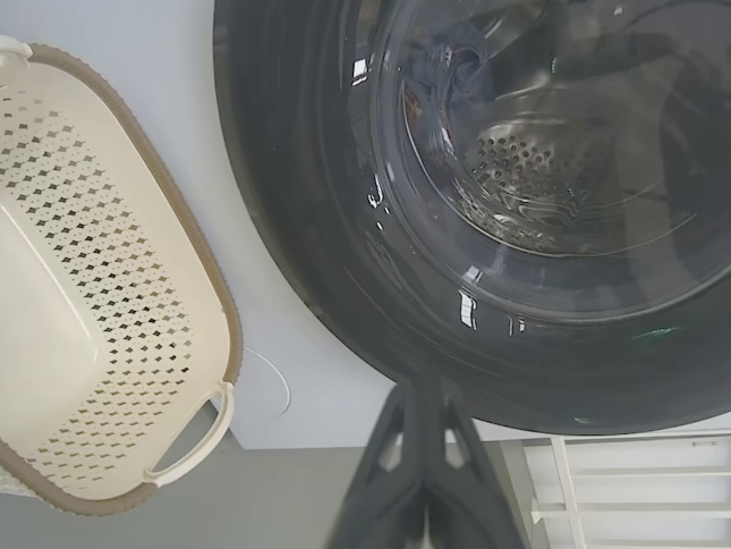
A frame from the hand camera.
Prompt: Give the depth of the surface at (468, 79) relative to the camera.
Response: about 37.9 centimetres

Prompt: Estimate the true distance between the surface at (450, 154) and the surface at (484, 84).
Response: about 5.5 centimetres

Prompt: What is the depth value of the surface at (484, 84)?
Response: about 37.8 centimetres

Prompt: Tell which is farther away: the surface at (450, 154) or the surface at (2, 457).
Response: the surface at (450, 154)

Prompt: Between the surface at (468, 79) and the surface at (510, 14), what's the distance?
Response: about 4.9 centimetres

